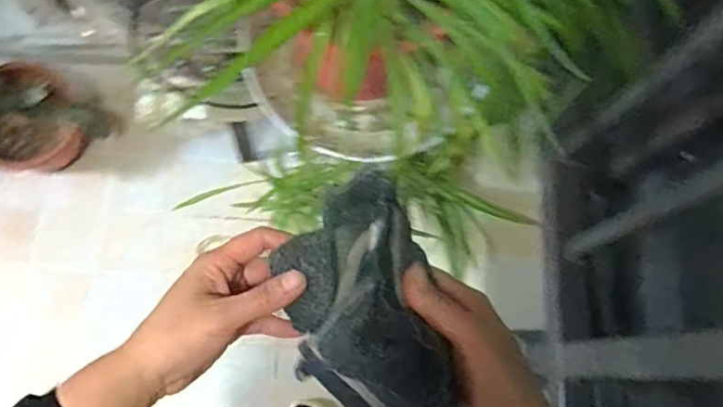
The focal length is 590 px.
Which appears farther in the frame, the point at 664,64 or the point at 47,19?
the point at 47,19

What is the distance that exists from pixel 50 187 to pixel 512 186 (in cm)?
117.4

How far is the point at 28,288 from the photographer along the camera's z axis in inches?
58.44

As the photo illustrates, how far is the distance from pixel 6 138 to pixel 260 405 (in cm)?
87.1

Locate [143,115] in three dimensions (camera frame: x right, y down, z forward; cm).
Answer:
(-41.5, -16.8, 110.3)

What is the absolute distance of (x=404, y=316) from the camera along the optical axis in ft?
1.160

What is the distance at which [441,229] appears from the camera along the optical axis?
0.909 metres

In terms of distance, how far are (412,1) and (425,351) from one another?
14.40 inches

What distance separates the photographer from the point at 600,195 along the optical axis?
0.792m

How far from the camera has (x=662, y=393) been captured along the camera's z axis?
747 mm

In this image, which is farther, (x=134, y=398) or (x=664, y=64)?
(x=664, y=64)

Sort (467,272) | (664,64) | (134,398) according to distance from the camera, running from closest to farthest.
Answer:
(134,398), (664,64), (467,272)

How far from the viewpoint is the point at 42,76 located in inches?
50.30

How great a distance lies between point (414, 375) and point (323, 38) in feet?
1.104

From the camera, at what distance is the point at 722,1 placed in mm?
471

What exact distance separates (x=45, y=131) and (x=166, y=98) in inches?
17.40

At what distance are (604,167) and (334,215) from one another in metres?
0.537

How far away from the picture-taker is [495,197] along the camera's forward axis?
0.834 m

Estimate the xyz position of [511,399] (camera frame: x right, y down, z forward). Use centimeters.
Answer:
(9.0, 11.7, 35.8)

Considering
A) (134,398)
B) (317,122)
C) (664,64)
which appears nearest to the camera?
(134,398)

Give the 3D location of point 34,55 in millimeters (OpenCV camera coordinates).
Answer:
(-840, -382, 1474)

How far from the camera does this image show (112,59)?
1480 mm

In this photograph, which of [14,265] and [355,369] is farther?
[14,265]
